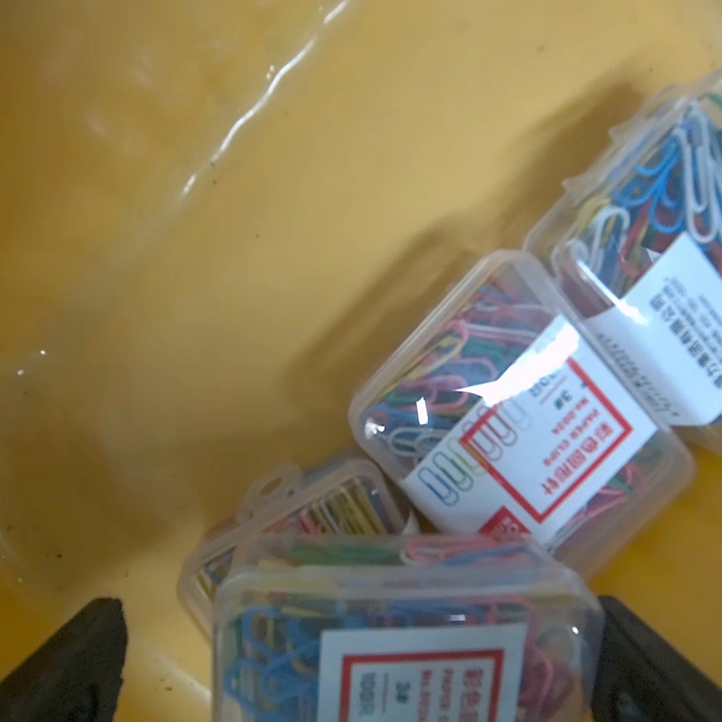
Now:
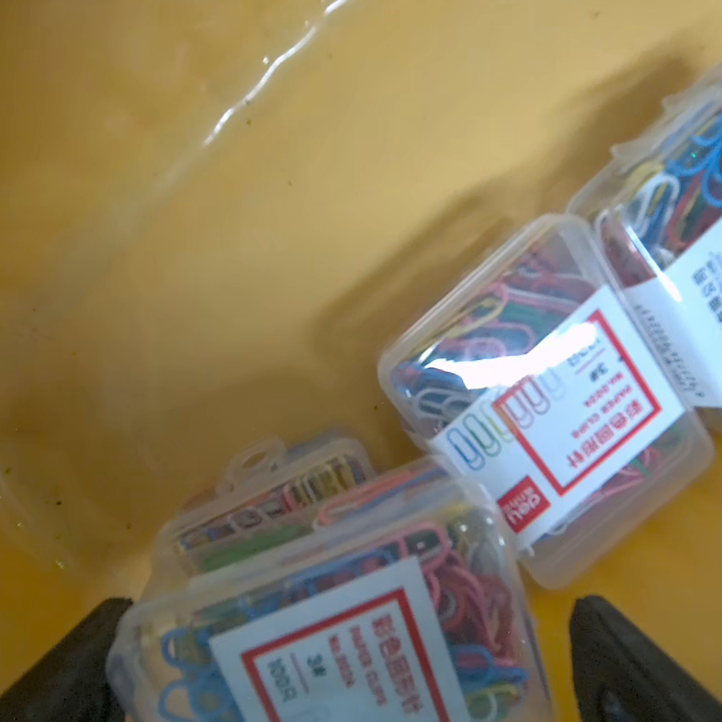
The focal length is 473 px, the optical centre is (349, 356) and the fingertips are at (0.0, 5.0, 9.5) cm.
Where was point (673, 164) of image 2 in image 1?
[619, 196]
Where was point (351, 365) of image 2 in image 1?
[325, 410]
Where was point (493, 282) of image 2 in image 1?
[452, 319]
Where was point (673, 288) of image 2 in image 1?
[634, 314]
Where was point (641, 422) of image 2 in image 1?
[613, 444]
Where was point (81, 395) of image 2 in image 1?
[73, 457]
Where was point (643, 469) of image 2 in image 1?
[625, 487]
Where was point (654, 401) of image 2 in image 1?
[624, 423]
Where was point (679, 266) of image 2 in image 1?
[635, 293]
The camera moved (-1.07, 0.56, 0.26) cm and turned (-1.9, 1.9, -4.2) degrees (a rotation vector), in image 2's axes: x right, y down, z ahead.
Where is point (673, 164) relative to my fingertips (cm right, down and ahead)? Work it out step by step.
Match in image 1: (619, 196)
Lens distortion: small
With the camera's turn undone = (619, 196) rotated by (1.9, -1.9, 4.2) degrees = (613, 201)
Disparity in x = 613 - 673 = -60 px
Pixels from centre = 613 - 349 = 264 px
Depth = (focal length * move right - pixels from centre * move ahead) / disparity = (473 * (-1.07) - 264 * 0.26) / (-60) = (-506.11 - 68.64) / (-60) = -574.75 / (-60) = 9.6 cm
Right of the camera: about 6.6 cm
Down from the camera: about -3.6 cm
From the fingertips = (right, down, depth) - fingertips = (6.6, -3.6, 9.6) - (0.0, 5.0, 9.5) = (6.6, -8.6, 0.1) cm
Would closing now pinch that exact spot? no
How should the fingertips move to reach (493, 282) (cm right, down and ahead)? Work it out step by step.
Match in image 1: (452, 319)
Lens distortion: small
With the camera's turn undone = (452, 319) rotated by (1.9, -1.9, 4.2) degrees = (439, 311)
Disparity in x = 439 - 493 = -54 px
Pixels from centre = 439 - 349 = 90 px
Depth = (focal length * move right - pixels from centre * move ahead) / disparity = (473 * (-1.07) - 90 * 0.26) / (-54) = (-506.11 - 23.4) / (-54) = -529.51 / (-54) = 9.8 cm
Right of the camera = (x - centre x) * depth / focal length = (493 - 349) * 9.8 / 473 = 3.0 cm
Down from the camera = (y - centre y) * depth / focal length = (282 - 356) * 9.8 / 473 = -1.5 cm
From the fingertips = (right, down, depth) - fingertips = (3.0, -1.5, 9.8) - (0.0, 5.0, 9.5) = (3.0, -6.5, 0.3) cm
Would closing now pinch that exact spot? no
